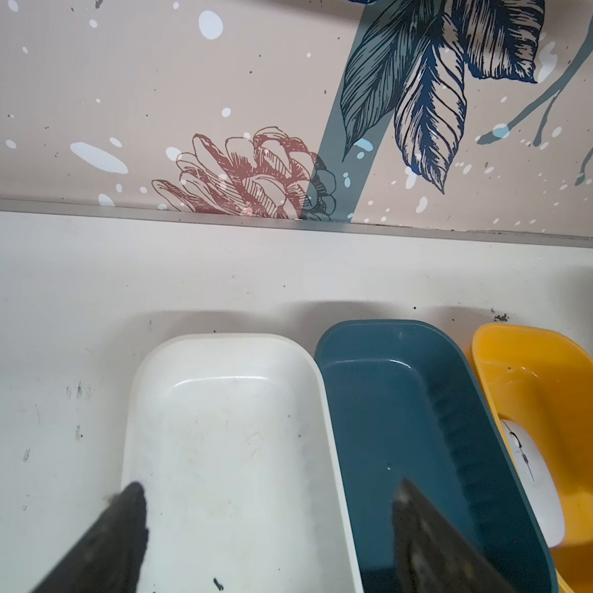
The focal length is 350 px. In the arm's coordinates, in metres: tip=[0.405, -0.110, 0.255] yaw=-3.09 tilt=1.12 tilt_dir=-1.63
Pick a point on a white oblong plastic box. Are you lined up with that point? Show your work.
White oblong plastic box: at (231, 457)
Going straight down, the gripper lands at: (206, 547)
Gap right in the picture ≈ 0.015 m
Gap up in the picture ≈ 0.065 m
Picture right, in the arm's axes = (cos(yaw), sin(yaw)) = (cos(-3.09), sin(-3.09)) = (-0.999, -0.052)
Picture up, in the arm's axes = (-sin(yaw), cos(yaw)) = (0.052, -0.999)
Move = gap right × picture right + gap up × picture up = 0.015 × (-0.999, -0.052) + 0.065 × (0.052, -0.999) = (-0.012, -0.066) m
Target = tip + move = (0.405, -0.110) + (-0.012, -0.066) = (0.393, -0.176) m
Length of the move = √((-0.012)² + (-0.066)²) = 0.067 m
Lined up (within 0.02 m)? 0.067 ≥ 0.02, so no
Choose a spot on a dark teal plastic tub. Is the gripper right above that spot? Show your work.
Dark teal plastic tub: at (411, 416)
Going straight down, the gripper lands at: (206, 547)
Gap right in the picture ≈ 0.210 m
Gap up in the picture ≈ 0.112 m
Picture right, in the arm's axes = (cos(yaw), sin(yaw)) = (cos(-3.09), sin(-3.09)) = (-0.999, -0.052)
Picture up, in the arm's axes = (-sin(yaw), cos(yaw)) = (0.052, -0.999)
Move = gap right × picture right + gap up × picture up = 0.210 × (-0.999, -0.052) + 0.112 × (0.052, -0.999) = (-0.204, -0.123) m
Target = tip + move = (0.405, -0.110) + (-0.204, -0.123) = (0.201, -0.233) m
Length of the move = √((-0.204)² + (-0.123)²) = 0.238 m
Lined up (within 0.02 m)? 0.238 ≥ 0.02, so no
